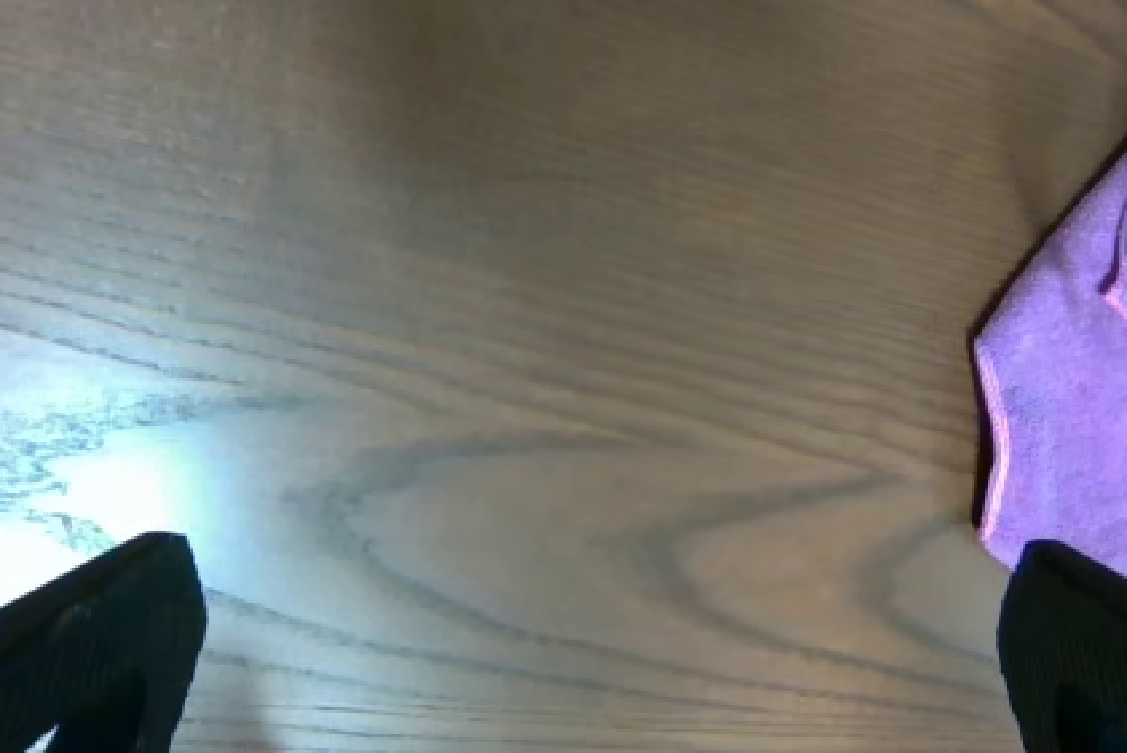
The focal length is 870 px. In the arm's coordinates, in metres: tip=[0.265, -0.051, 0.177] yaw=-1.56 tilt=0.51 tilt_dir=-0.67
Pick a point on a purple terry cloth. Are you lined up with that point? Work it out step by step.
Purple terry cloth: at (1106, 486)
Where the gripper would land: (392, 338)
Offset right in the picture ≈ 0.299 m
Offset up in the picture ≈ -0.075 m
Picture right, in the arm's axes = (cos(yaw), sin(yaw)) = (cos(-1.56), sin(-1.56)) = (0.011, -1.000)
Picture up, in the arm's axes = (-sin(yaw), cos(yaw)) = (1.000, 0.011)
Move = offset right · picture right + offset up · picture up = 0.299 · (0.011, -1.000) + (-0.075) · (1.000, 0.011) = (-0.072, -0.300) m
Goal = tip + move = (0.265, -0.051) + (-0.072, -0.300) = (0.193, -0.351) m
Distance to move = √((-0.072)² + (-0.300)²) = 0.309 m
Lined up (within 0.02 m)? 0.309 ≥ 0.02, so no
